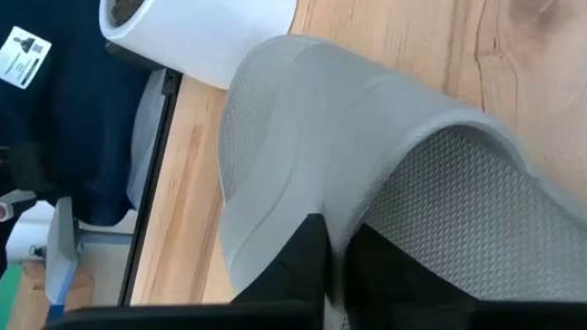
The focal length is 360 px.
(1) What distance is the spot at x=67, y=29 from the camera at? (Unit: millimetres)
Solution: 685
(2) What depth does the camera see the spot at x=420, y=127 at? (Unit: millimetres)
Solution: 86
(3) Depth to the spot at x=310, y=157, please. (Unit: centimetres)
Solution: 11.6
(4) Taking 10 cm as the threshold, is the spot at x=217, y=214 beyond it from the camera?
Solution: yes
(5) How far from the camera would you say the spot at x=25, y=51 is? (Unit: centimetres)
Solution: 66.9
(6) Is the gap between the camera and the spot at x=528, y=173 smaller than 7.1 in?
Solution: yes
